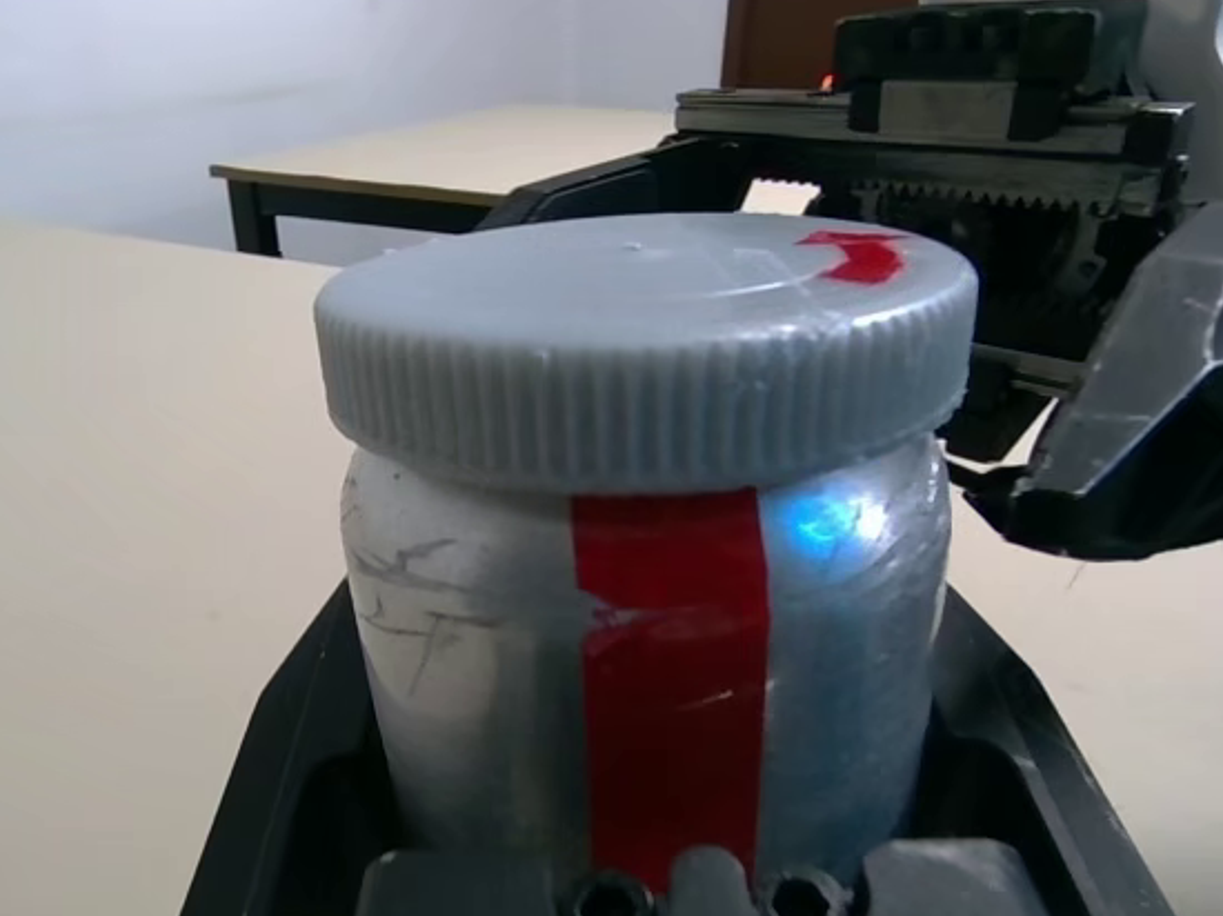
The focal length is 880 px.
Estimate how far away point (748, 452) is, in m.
0.063
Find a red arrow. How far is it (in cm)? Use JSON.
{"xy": [868, 265], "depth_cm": 7.6}
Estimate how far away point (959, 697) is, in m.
0.084
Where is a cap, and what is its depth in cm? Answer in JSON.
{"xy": [628, 354], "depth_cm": 6.0}
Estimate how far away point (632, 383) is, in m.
0.060
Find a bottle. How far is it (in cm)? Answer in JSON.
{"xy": [645, 499], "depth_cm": 6.6}
